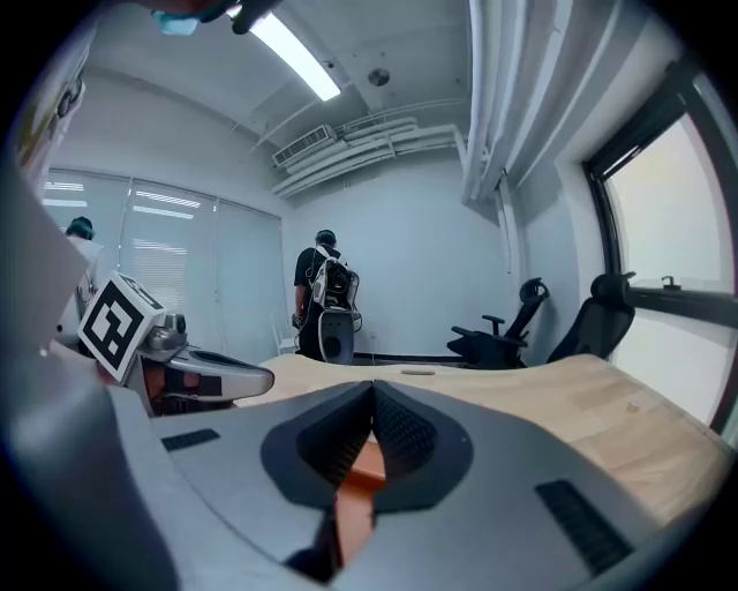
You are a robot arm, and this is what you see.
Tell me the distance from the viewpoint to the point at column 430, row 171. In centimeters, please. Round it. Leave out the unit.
185
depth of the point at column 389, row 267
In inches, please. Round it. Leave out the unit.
84
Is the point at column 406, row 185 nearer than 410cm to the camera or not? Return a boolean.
True
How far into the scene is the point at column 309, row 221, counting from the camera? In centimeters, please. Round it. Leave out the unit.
252
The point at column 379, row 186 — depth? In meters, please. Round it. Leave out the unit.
2.10
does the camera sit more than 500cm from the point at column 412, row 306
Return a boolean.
False
